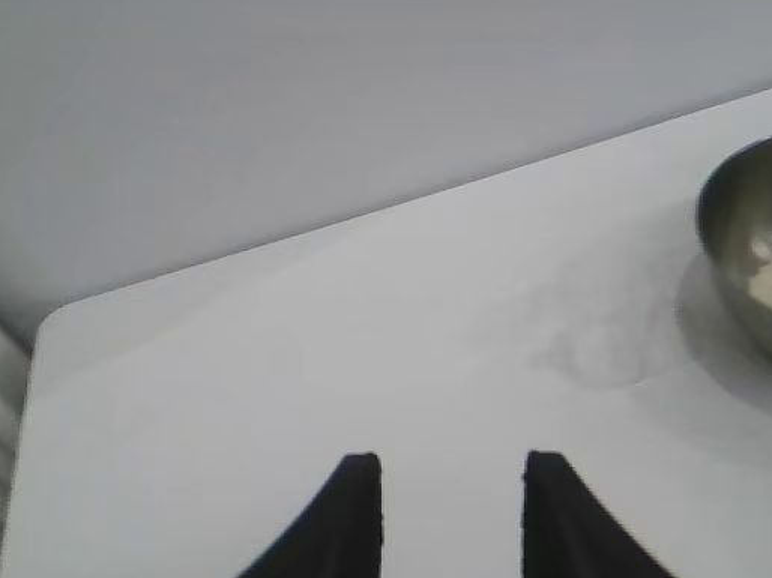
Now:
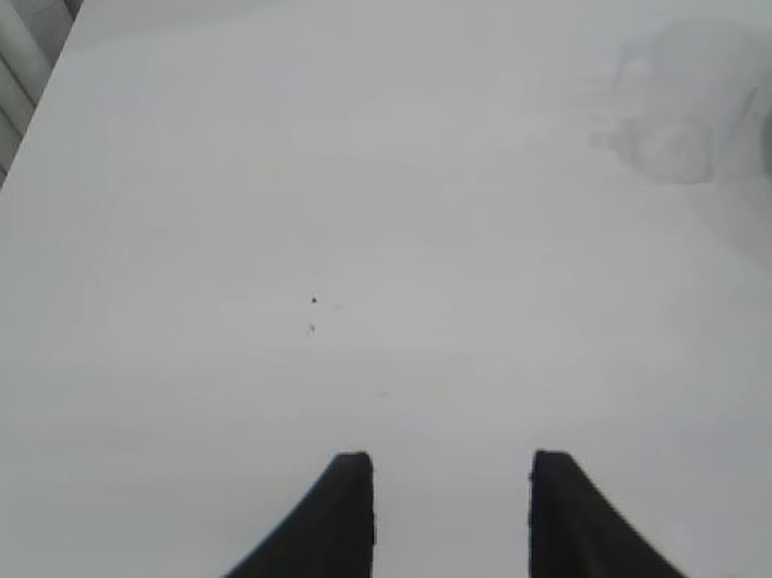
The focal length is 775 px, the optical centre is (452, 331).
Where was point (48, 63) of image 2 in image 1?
[15, 412]
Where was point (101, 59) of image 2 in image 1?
[65, 404]
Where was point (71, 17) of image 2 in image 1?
[27, 358]
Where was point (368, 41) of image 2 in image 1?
[306, 321]
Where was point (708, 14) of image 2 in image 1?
[597, 215]
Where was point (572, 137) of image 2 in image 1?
[512, 368]
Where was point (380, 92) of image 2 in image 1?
[329, 370]
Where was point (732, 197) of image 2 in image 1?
[669, 390]
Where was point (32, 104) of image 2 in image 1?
[6, 455]
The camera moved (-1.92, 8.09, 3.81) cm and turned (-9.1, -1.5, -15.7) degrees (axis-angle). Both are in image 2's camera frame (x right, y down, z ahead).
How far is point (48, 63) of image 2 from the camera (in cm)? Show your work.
In image 1: (15, 412)
Lens distortion: small
Corrected for the turn = (15, 412) rotated by (9.1, 1.5, 15.7) degrees = (49, 172)
Parallax in y = 172 - 63 = 109 px
Pixels from centre = 172 - 331 = -159 px
Depth = (focal length * move down - pixels from centre * move ahead) / parallax = (775 * 8.09 - (-159) * 3.81) / 109 = (6269.75 - (-605.79)) / 109 = 6875.54 / 109 = 63.1 cm
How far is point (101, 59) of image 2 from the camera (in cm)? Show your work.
In image 1: (65, 404)
Lens distortion: small
Corrected for the turn = (65, 404) rotated by (9.1, 1.5, 15.7) degrees = (98, 178)
Parallax in y = 178 - 59 = 119 px
Pixels from centre = 178 - 331 = -153 px
Depth = (focal length * move down - pixels from centre * move ahead) / parallax = (775 * 8.09 - (-153) * 3.81) / 119 = (6269.75 - (-582.93)) / 119 = 6852.68 / 119 = 57.6 cm
